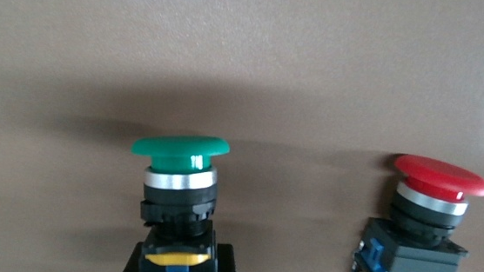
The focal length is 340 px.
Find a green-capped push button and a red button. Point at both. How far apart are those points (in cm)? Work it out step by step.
Green-capped push button: pixel (176, 154), depth ≈ 12.8 cm
Red button: pixel (441, 180), depth ≈ 15.2 cm
Difference in the image plane ≈ 11.9 cm
Depth difference = 15.2 - 12.8 = 2.4 cm
Distance = sqrt(difference in the image plane^2 + depth difference^2) = sqrt(11.9^2 + 2.4^2) = 12.1 cm
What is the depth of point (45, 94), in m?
0.16
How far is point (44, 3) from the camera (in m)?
0.15
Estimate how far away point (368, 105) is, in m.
0.17
